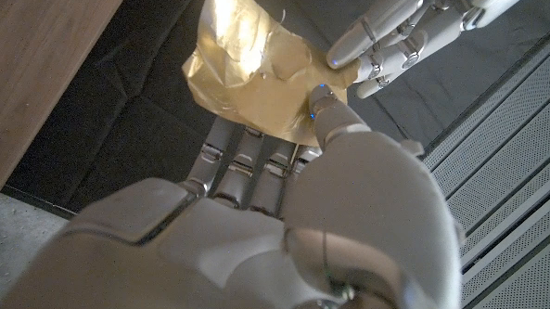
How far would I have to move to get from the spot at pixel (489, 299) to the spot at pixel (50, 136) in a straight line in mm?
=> 1798
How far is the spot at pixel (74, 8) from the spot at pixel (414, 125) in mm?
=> 833
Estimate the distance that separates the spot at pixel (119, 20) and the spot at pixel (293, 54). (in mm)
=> 513
